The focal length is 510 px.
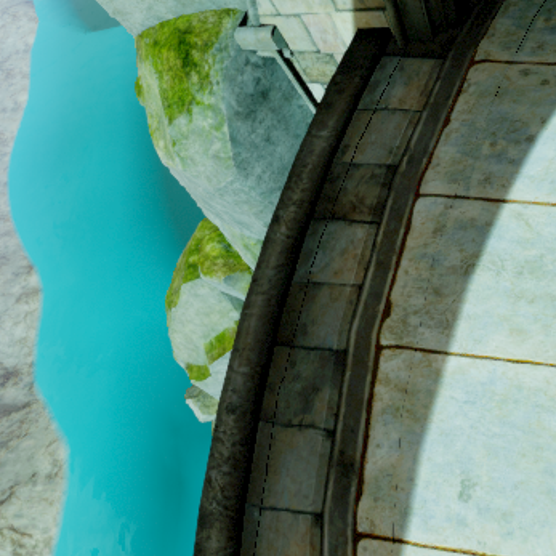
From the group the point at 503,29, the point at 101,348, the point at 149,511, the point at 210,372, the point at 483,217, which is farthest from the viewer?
the point at 101,348

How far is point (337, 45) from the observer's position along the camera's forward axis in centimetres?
425

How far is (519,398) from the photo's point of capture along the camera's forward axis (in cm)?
244

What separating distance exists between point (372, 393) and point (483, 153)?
157 centimetres

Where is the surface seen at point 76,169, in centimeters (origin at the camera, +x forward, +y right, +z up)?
(3798, -1469, 787)

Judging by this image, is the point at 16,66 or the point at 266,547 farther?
the point at 16,66

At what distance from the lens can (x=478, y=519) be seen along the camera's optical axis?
232 centimetres

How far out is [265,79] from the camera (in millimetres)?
5653

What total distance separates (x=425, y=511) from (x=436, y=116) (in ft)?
7.83

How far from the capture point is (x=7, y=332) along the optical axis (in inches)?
1196

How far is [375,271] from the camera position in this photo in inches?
123

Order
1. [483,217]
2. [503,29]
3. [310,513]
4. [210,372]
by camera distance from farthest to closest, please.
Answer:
[210,372] → [503,29] → [483,217] → [310,513]

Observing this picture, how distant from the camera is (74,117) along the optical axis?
136ft

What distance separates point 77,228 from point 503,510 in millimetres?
35623

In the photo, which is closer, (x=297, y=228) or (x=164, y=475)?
(x=297, y=228)

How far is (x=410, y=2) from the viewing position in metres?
3.40

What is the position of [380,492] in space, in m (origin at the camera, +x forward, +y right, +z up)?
(2.59, 0.53, -1.11)

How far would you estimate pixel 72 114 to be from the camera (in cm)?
4170

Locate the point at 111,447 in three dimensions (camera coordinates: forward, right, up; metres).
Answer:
(25.35, -8.30, -8.51)

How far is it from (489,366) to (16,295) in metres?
33.8

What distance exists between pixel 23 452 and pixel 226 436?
26755 mm

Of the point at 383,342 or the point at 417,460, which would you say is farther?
the point at 383,342

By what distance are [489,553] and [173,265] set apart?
29848mm
